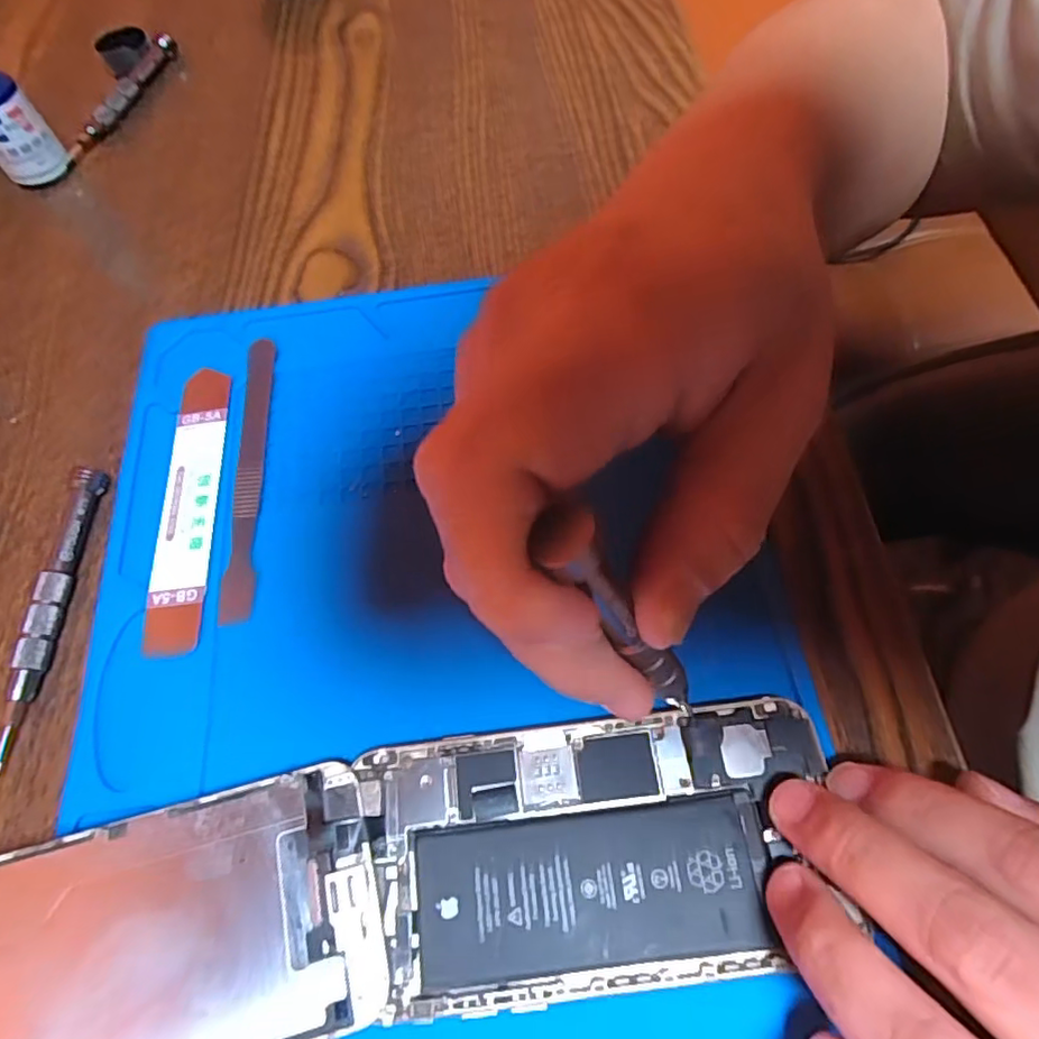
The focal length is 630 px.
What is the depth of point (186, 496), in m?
0.232
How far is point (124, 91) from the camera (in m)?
0.342
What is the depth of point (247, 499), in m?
0.237
